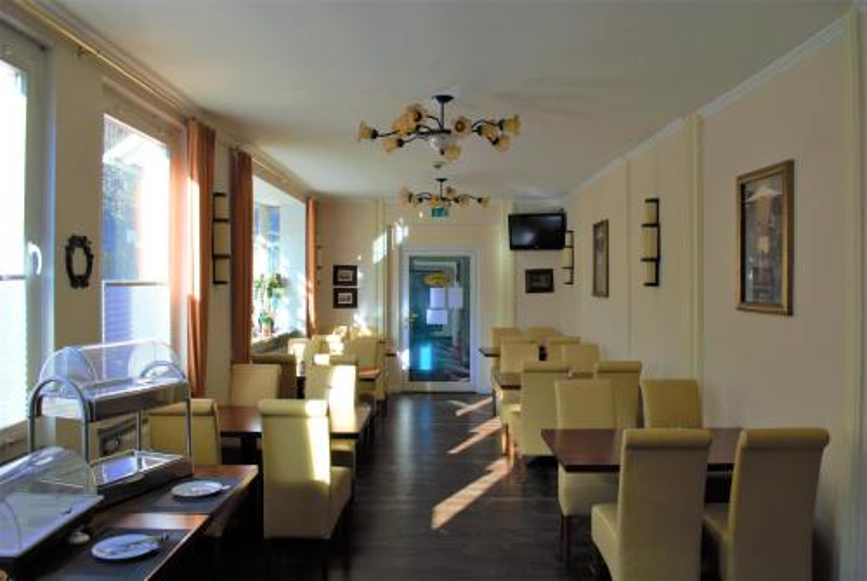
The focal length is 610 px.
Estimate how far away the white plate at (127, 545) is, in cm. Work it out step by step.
Edges: (90, 550), (163, 540)
Physical size ≈ 23.0 cm
Apparent size = √((163 - 90)² + (550 - 540)²) = 74 px
Distance from the camera = focal length · physical size / apparent size = 610 · 23.0 / 74 = 189.6 cm
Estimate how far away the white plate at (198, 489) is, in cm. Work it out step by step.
Edges: (170, 491), (226, 486)
Physical size ≈ 22.2 cm
Apparent size = √((226 - 170)² + (491 - 486)²) = 56 px
Distance from the camera = focal length · physical size / apparent size = 610 · 22.2 / 56 = 241.8 cm
